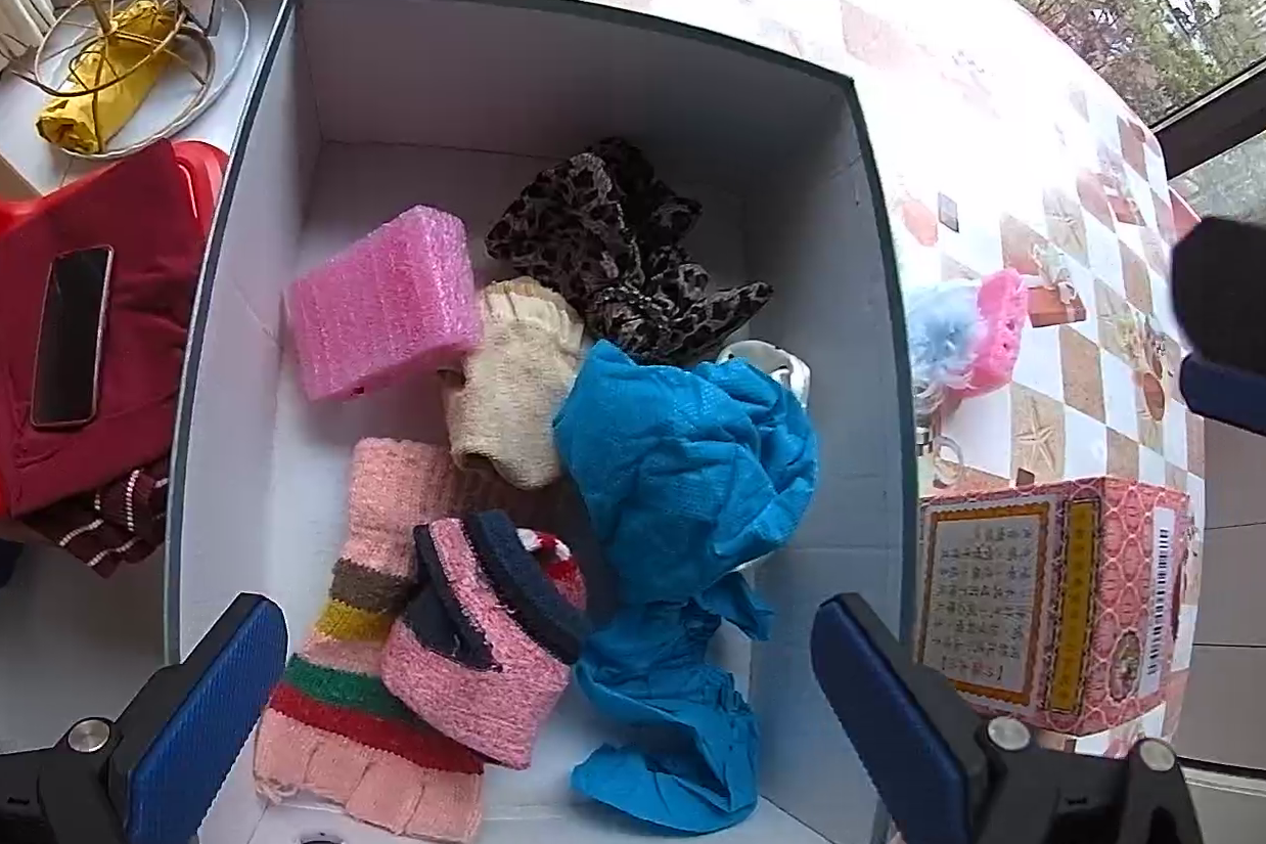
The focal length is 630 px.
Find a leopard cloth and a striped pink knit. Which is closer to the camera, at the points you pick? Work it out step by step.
Leopard cloth: pixel (624, 233), depth ≈ 21.4 cm
Striped pink knit: pixel (366, 666), depth ≈ 19.1 cm
Compare the depths: 19.1 < 21.4
Answer: striped pink knit
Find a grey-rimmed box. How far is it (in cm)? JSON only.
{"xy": [859, 336], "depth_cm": 19.4}
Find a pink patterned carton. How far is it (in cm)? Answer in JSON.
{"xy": [1053, 602], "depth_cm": 13.7}
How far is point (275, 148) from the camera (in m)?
0.174
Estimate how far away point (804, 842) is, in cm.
17.2
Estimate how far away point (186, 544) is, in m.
0.130
